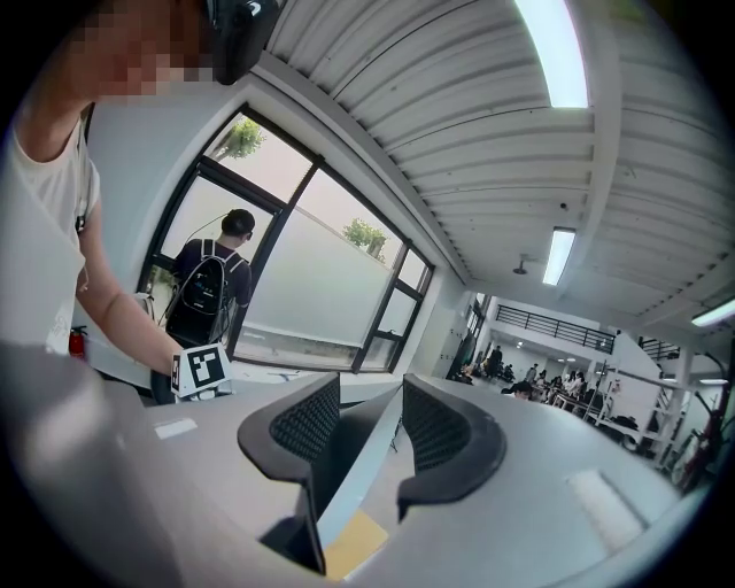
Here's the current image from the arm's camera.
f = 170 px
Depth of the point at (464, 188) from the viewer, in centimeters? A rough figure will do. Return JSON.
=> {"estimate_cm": 156}
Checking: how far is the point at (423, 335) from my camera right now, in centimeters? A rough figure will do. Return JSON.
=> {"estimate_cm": 287}
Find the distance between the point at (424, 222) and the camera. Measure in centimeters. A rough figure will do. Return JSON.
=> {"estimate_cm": 219}
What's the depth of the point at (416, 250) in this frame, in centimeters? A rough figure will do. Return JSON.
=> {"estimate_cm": 285}
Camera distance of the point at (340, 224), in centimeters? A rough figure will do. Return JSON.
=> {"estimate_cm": 193}
